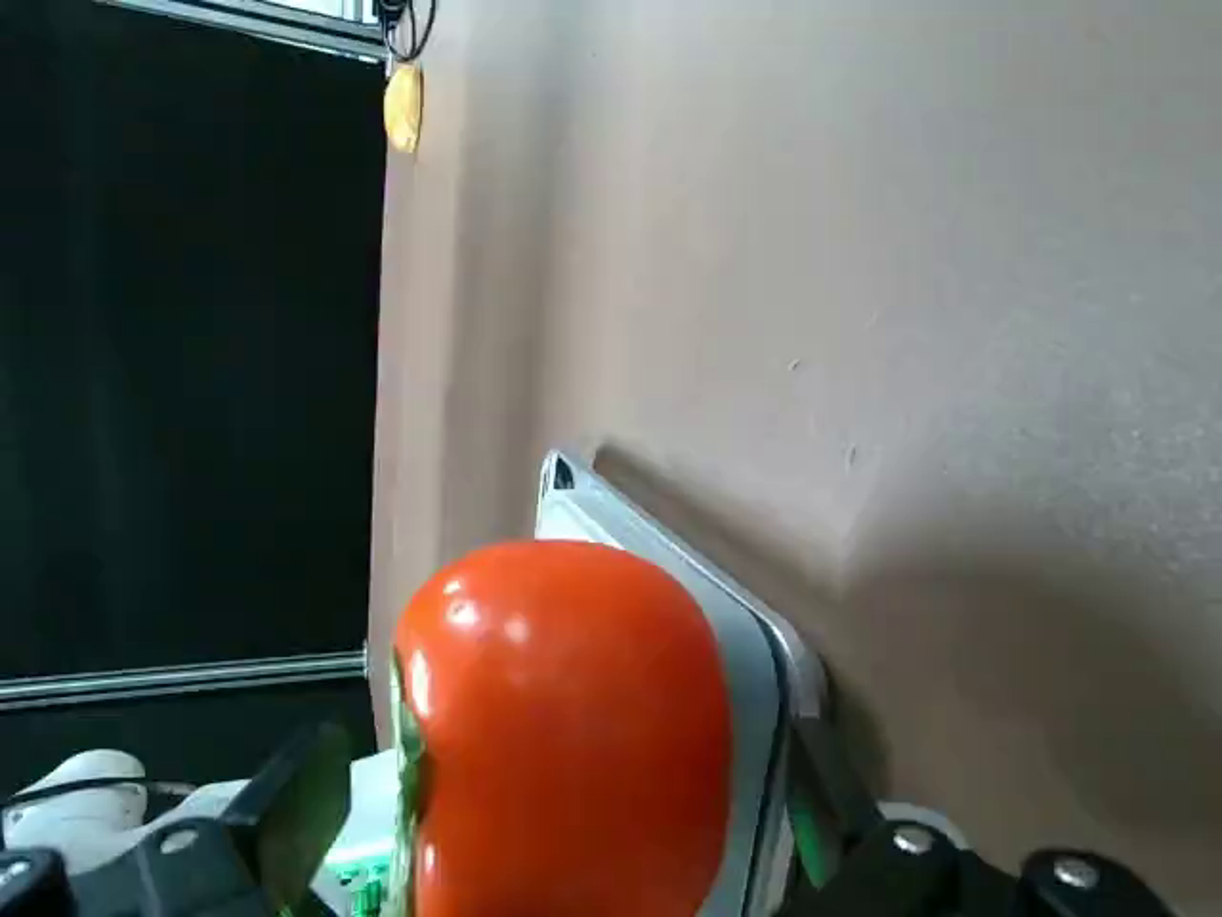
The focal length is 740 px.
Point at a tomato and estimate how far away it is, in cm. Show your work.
Location: (566, 698)
Endpoints: (419, 728), (730, 728)
Size in the image = 730 - 419 = 311 px
True size ≈ 5.6 cm
Distance from the camera = focal length * true size / size in the image = 740 * 5.6 / 311 = 13.3 cm
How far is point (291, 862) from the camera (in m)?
0.113
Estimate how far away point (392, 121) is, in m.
0.899
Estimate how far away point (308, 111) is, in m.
1.166
